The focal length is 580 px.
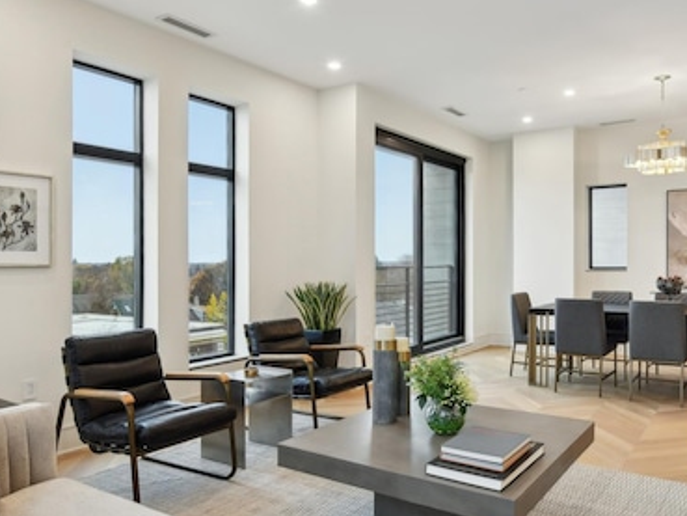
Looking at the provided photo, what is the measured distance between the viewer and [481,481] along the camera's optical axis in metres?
2.02

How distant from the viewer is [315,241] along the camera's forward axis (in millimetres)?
5954

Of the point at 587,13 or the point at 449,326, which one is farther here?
the point at 449,326

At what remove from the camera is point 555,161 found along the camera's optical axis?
745 centimetres

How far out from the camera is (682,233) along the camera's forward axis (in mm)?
6738

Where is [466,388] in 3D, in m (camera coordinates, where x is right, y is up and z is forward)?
(0.56, -0.59, 2.57)

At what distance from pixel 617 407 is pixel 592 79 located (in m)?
3.07

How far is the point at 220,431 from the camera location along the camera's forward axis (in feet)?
11.6

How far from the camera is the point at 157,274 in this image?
15.1 ft

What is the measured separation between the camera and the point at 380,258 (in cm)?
672

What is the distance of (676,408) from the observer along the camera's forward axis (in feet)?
15.0

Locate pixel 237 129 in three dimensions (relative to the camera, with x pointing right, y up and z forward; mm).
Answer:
(-930, 1152, 5434)

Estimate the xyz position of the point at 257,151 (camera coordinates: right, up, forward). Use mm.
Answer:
(-748, 952, 5416)

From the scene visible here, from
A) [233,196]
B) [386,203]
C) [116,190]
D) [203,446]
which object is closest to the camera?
[203,446]

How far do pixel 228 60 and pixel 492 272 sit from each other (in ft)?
16.0

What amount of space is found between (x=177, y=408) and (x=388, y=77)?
3.69 meters

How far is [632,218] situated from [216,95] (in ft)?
17.1

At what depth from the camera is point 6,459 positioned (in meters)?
2.18

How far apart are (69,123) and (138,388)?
1.86 metres

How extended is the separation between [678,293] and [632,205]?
6.47 feet

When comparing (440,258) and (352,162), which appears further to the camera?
(440,258)

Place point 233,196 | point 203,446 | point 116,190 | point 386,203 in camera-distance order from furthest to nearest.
point 386,203 > point 233,196 > point 116,190 > point 203,446
